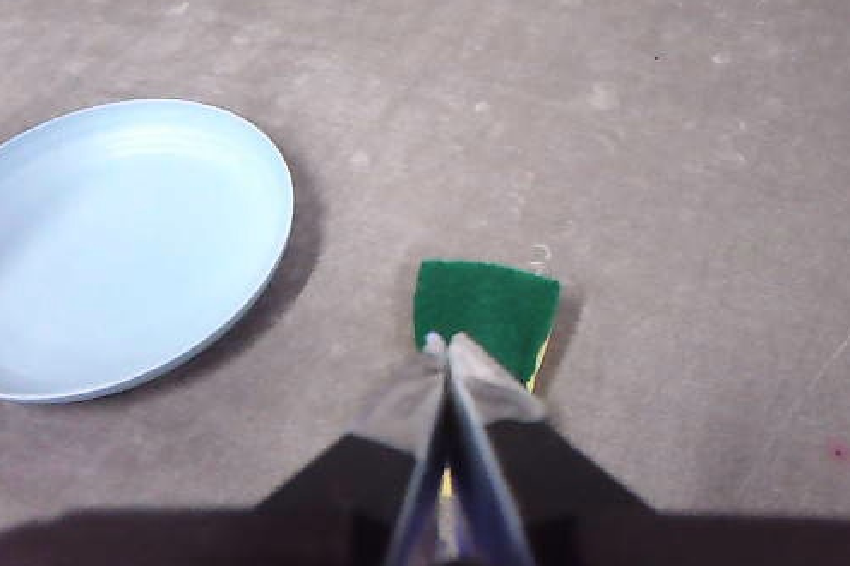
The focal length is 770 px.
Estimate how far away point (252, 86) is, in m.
0.508
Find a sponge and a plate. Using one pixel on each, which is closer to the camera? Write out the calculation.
Sponge: pixel (485, 307), depth: about 34.3 cm
Plate: pixel (95, 246), depth: about 41.8 cm
Depths: 34.3 < 41.8
Answer: sponge
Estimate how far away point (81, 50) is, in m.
0.542
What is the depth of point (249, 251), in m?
0.408
